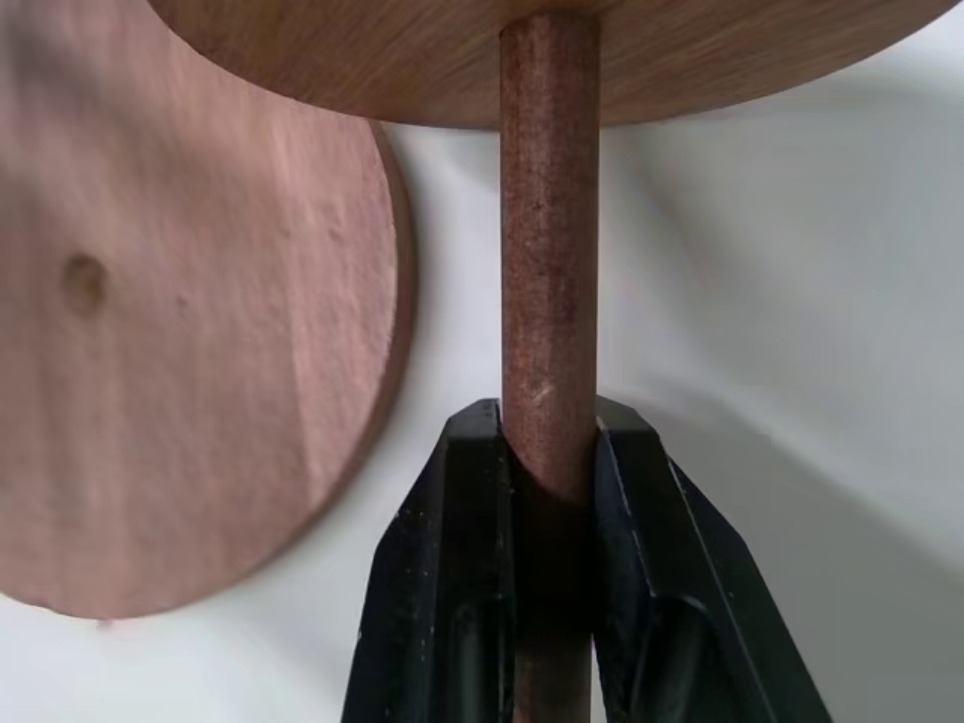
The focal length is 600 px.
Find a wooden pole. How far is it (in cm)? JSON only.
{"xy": [550, 51], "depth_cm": 7.6}
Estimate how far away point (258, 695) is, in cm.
14.1
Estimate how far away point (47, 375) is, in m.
0.142
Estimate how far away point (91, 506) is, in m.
0.140
